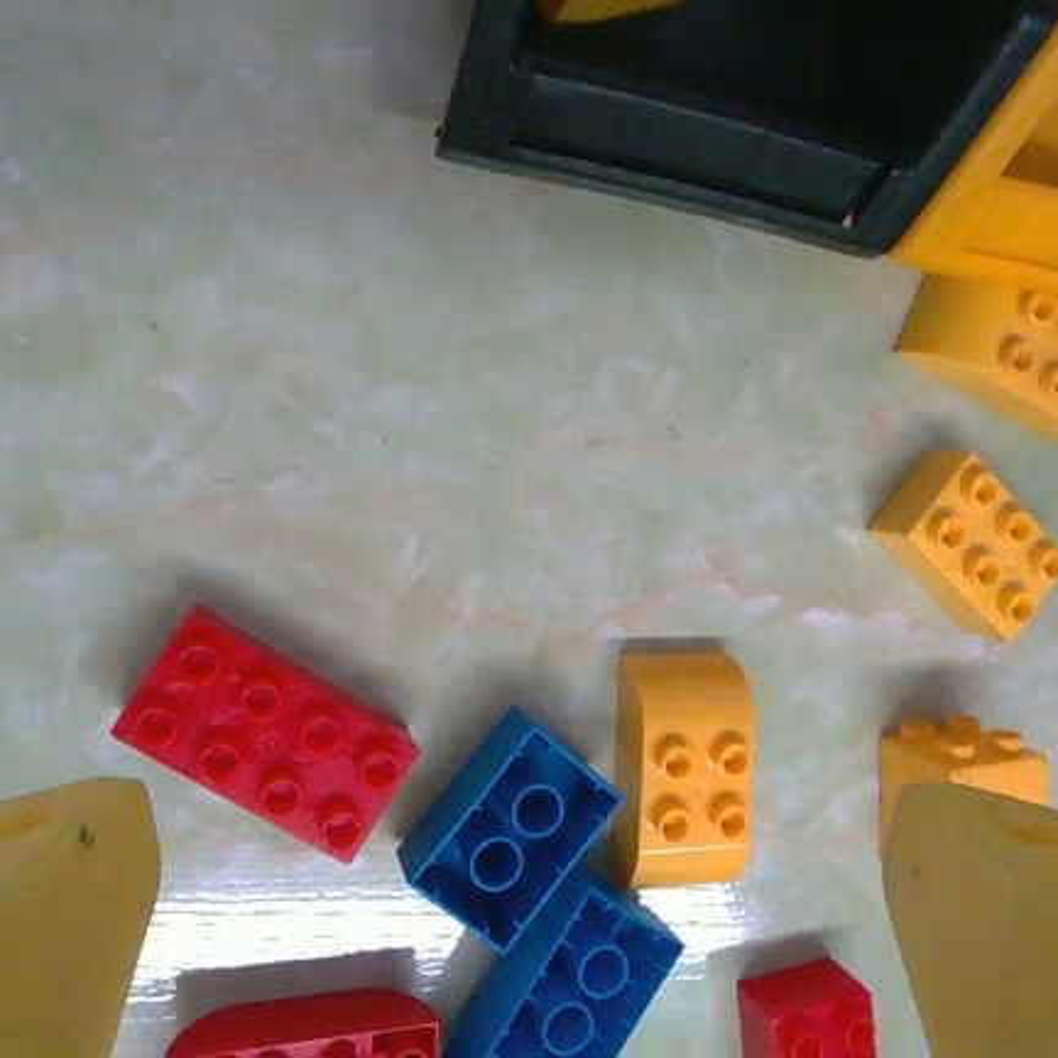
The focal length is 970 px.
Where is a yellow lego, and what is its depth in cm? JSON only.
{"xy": [686, 767], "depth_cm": 24.5}
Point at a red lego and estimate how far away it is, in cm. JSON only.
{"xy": [268, 731], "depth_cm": 22.1}
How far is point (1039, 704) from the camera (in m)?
0.300
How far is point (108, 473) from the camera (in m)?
0.229
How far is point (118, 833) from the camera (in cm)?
8.6
